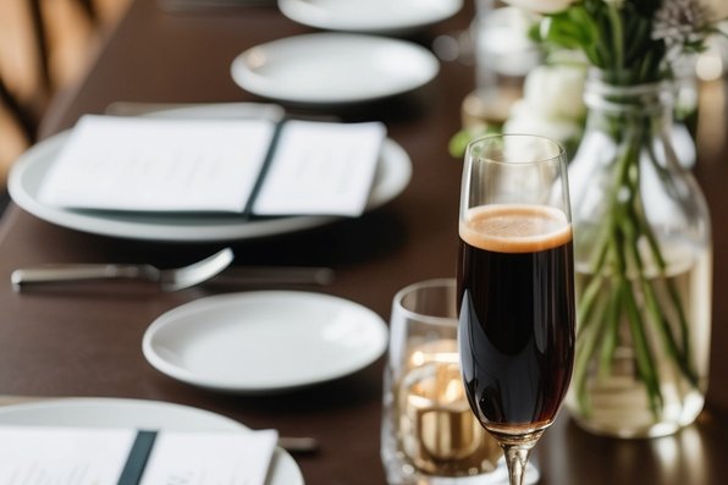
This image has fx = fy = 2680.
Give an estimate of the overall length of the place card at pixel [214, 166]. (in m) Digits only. 0.19
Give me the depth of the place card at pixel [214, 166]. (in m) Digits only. 1.59
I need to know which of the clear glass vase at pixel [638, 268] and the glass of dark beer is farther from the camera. clear glass vase
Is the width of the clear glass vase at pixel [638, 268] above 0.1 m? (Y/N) N.
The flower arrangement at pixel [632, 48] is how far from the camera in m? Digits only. 1.30
